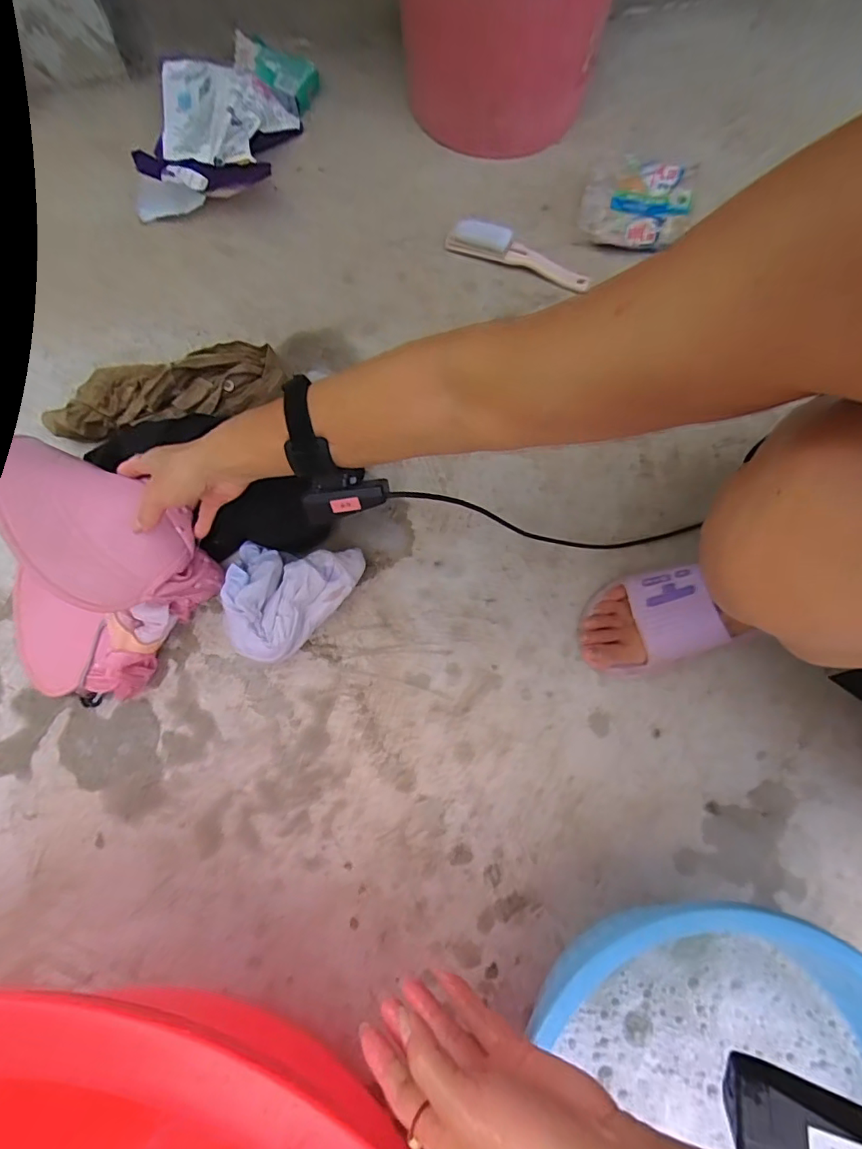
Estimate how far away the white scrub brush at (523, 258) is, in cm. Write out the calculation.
Edges: (447, 234), (590, 282)
Real size parallel to the image plane ≈ 21.5 cm
Size in pixels = sqrt((590 - 447)^2 + (282 - 234)^2) = 151 px
Focal length ≈ 510 px
Depth = focal length * real size / size in pixels = 510 * 21.5 / 151 = 72.6 cm
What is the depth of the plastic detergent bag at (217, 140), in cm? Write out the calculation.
Edges: (142, 221), (293, 102)
Real size parallel to the image plane ≈ 27.0 cm
Size in pixels = sqrt((293 - 142)^2 + (221 - 102)^2) = 192 px
Depth = focal length * real size / size in pixels = 510 * 27.0 / 192 = 71.7 cm
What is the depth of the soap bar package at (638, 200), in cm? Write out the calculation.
Edges: (580, 205), (693, 205)
Real size parallel to the image plane ≈ 16.3 cm
Size in pixels = 693 - 580 = 113 px
Depth = focal length * real size / size in pixels = 510 * 16.3 / 113 = 73.6 cm
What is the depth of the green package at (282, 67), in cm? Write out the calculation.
Edges: (234, 32), (317, 96)
Real size parallel to the image plane ≈ 15.6 cm
Size in pixels = sqrt((317 - 234)^2 + (96 - 32)^2) = 105 px
Depth = focal length * real size / size in pixels = 510 * 15.6 / 105 = 75.8 cm
